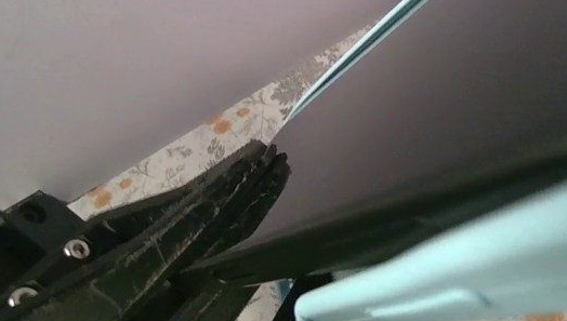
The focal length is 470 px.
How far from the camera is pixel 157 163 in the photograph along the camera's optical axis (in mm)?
736

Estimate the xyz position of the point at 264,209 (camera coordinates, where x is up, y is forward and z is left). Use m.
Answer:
(-0.011, 0.108, 0.004)

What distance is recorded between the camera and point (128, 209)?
0.463 ft

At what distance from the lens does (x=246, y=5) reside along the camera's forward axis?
72.6cm

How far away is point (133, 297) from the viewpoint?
0.10m

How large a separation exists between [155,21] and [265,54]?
187mm

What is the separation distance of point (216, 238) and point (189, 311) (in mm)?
16

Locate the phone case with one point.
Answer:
(553, 254)

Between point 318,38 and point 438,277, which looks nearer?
point 438,277

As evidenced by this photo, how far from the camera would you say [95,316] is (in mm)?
98

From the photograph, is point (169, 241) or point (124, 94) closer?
point (169, 241)

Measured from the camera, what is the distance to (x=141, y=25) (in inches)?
27.15

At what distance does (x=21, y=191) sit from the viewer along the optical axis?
2.585 feet

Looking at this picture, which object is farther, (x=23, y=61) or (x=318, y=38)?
(x=318, y=38)

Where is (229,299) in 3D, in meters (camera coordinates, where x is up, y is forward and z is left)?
(-0.029, 0.103, 0.011)

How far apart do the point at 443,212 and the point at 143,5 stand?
0.69 metres

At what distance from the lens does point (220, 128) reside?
2.402 ft
